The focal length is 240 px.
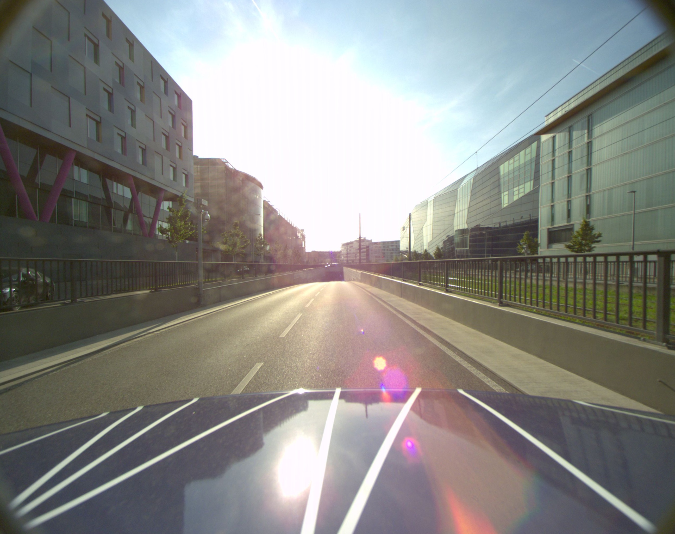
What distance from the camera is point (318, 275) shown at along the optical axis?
69405mm

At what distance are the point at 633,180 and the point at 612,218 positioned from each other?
4508mm

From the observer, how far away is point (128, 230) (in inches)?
1137

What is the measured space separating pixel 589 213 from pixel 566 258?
6.81m

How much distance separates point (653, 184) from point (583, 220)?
6804 millimetres

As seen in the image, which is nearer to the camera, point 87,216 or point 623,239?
point 87,216

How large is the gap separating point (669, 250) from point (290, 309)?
39.3 meters

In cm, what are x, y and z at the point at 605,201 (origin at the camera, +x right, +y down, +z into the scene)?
(3422, -872, 3038)

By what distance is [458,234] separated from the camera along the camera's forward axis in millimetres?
67967

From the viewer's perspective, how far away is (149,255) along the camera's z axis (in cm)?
2931

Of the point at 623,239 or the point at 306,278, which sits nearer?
the point at 623,239

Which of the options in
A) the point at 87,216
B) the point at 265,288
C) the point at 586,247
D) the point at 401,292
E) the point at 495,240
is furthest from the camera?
the point at 495,240

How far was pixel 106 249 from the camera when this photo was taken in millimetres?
23897

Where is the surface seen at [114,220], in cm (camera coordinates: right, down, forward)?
(-2538, -552, 2682)

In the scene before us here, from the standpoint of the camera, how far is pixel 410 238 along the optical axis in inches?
1537

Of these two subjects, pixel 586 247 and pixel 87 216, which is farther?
pixel 586 247

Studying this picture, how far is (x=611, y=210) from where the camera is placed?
29766 millimetres

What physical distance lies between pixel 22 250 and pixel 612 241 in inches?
2320

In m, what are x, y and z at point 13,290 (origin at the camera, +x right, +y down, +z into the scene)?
(-6.11, 0.39, 4.45)

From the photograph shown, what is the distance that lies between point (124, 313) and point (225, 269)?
6378 millimetres

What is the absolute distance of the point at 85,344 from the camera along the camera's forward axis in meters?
5.49

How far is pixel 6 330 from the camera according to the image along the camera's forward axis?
4.20 metres

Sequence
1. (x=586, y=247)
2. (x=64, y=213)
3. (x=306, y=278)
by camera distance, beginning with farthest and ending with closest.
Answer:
(x=306, y=278), (x=586, y=247), (x=64, y=213)
